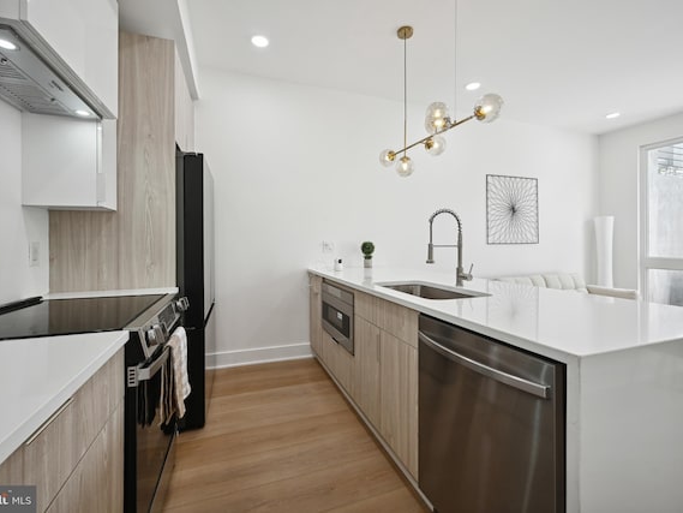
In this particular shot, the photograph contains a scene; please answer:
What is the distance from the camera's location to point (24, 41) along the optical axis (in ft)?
3.18

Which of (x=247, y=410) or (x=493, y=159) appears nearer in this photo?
(x=247, y=410)

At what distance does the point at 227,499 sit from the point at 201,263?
1.21 m

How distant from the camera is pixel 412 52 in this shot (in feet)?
9.05

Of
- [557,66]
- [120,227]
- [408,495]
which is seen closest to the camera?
[408,495]

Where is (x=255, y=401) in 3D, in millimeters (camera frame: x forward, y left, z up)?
(2359, 636, -1064)

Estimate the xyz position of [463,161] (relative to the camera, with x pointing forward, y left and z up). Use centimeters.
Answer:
(403, -151, 118)

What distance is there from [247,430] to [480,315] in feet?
5.33

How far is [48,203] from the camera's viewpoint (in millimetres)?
1525

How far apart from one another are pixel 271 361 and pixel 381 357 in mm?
1747

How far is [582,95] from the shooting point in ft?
11.8

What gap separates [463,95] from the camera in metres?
3.58

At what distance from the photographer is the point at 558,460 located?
0.82 metres

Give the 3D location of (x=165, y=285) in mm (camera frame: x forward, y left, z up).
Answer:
(1896, 1046, -170)

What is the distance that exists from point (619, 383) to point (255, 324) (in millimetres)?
2785

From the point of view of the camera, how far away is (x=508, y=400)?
3.16 feet

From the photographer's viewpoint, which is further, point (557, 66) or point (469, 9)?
point (557, 66)

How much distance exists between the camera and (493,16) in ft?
7.61

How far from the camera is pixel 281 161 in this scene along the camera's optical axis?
320cm

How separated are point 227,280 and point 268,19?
214 cm

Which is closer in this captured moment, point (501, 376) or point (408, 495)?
point (501, 376)

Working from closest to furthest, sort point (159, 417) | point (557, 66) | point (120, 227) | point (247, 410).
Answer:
1. point (159, 417)
2. point (120, 227)
3. point (247, 410)
4. point (557, 66)

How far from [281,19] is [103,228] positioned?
1.89 metres
